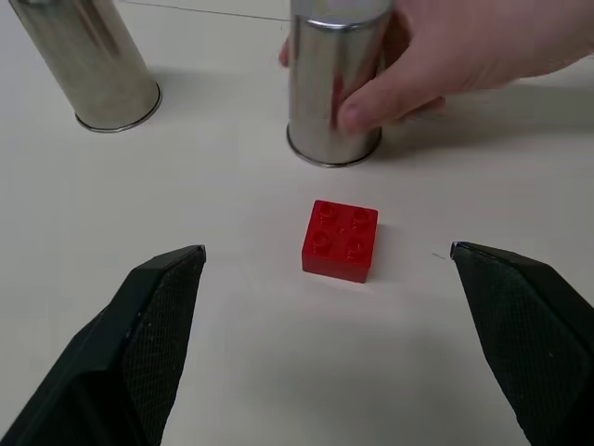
- The surface at column 540, row 376 — depth in cm? A rough figure will do.
- Approximately 7 cm.
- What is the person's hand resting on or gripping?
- The hand is gripping a shiny silver metal cylinder.
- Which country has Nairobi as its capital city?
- Nairobi is the capital of Kenya.
- How do the surface at column 135, row 58 and the red block at column 341, row 240 compare, which is closer to the camera?
- The red block at column 341, row 240.
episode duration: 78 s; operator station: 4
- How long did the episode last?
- 78 seconds
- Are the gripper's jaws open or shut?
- The gripper's jaws are open.
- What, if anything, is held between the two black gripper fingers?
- The gripper isn't holding anything.
